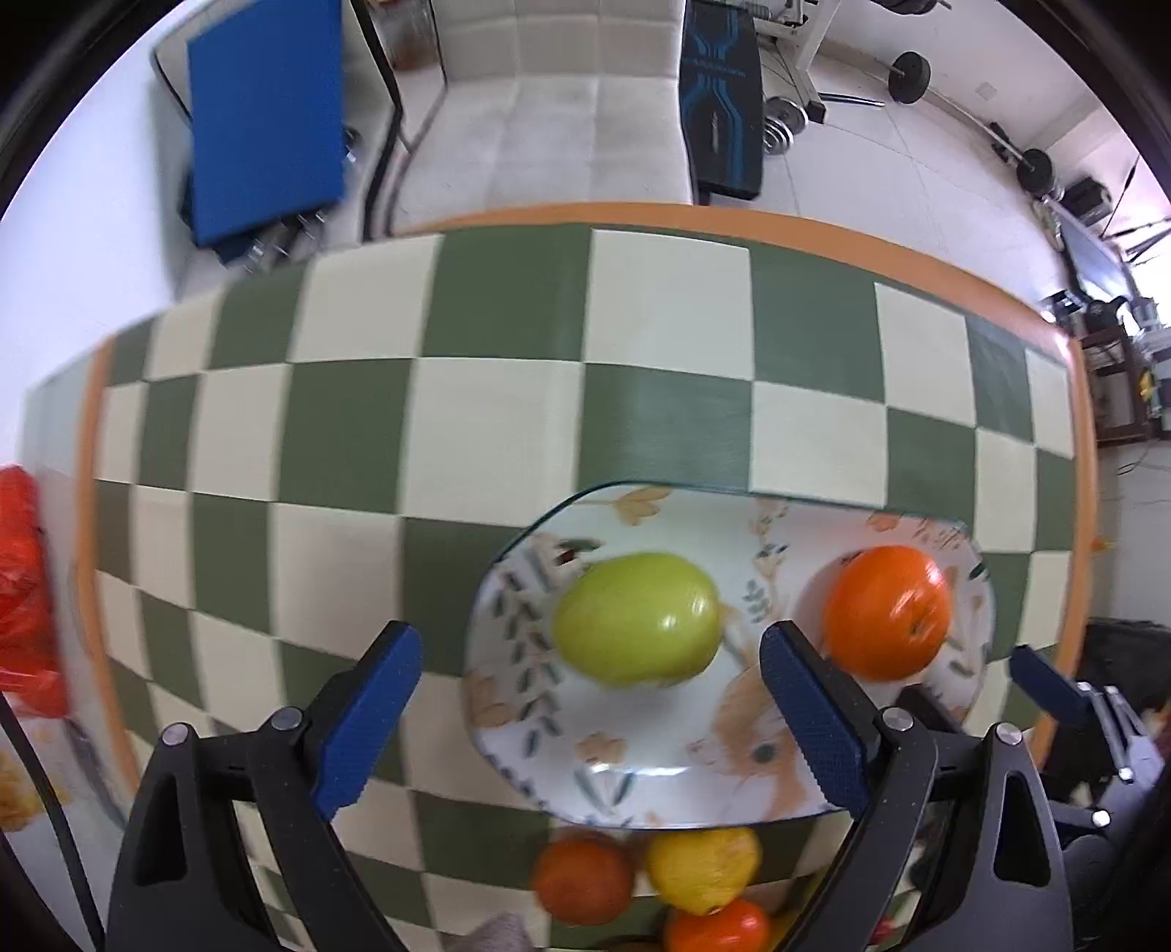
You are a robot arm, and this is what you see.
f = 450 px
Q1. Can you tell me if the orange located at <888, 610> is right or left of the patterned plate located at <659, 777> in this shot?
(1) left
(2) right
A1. 2

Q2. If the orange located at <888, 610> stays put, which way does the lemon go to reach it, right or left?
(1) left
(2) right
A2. 2

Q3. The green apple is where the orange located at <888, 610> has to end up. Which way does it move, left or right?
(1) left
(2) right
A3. 1

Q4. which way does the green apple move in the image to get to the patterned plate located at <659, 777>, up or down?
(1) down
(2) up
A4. 1

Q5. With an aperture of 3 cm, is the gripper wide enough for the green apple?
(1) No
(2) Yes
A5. 1

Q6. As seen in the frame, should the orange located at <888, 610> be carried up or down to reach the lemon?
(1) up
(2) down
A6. 2

